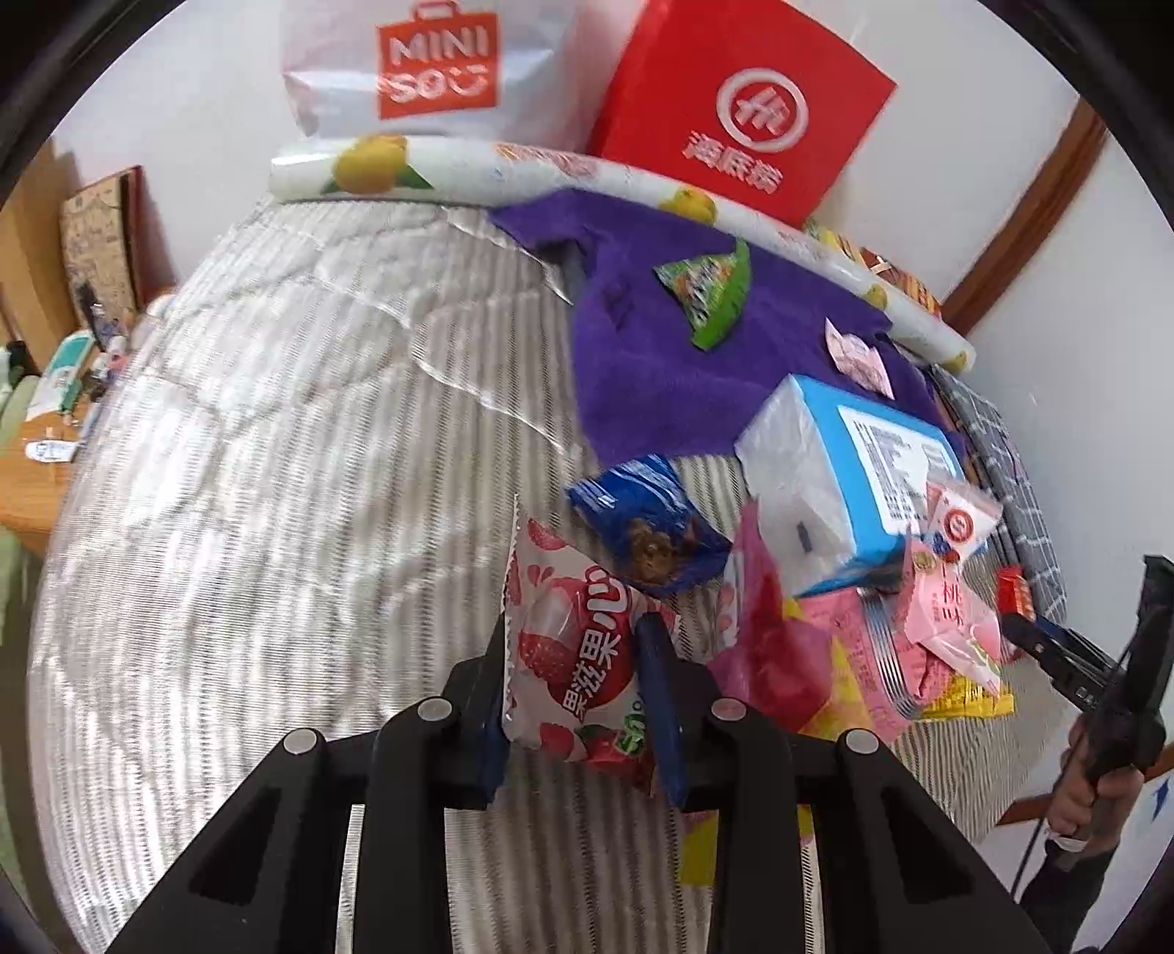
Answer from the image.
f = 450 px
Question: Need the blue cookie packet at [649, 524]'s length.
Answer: Roughly 5.8 cm.

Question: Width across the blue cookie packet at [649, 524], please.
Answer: Roughly 4.1 cm.

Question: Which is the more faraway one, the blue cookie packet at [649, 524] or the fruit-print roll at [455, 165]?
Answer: The fruit-print roll.

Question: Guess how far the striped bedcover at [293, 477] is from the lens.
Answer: Roughly 15.0 cm.

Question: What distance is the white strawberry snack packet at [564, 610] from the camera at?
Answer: Roughly 10.5 cm.

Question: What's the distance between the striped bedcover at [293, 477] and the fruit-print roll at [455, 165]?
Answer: Roughly 24.8 cm.

